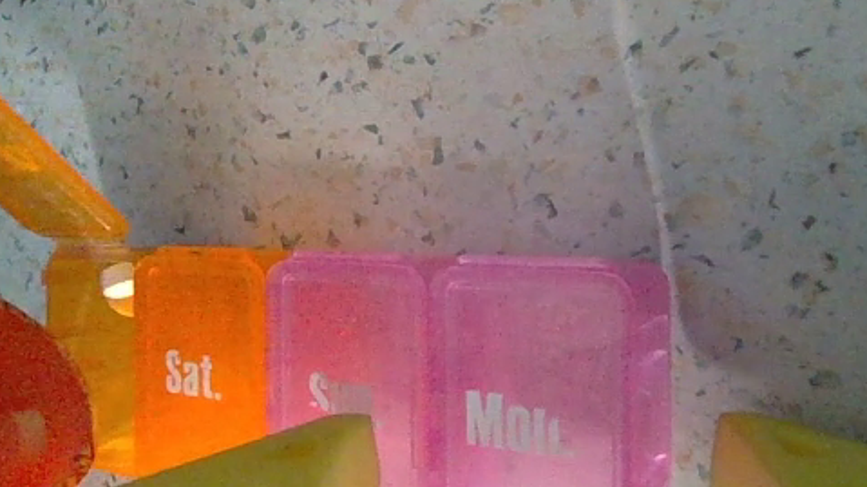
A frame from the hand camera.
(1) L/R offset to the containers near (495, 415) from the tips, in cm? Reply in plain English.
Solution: Just about 0.6 centimetres to the left.
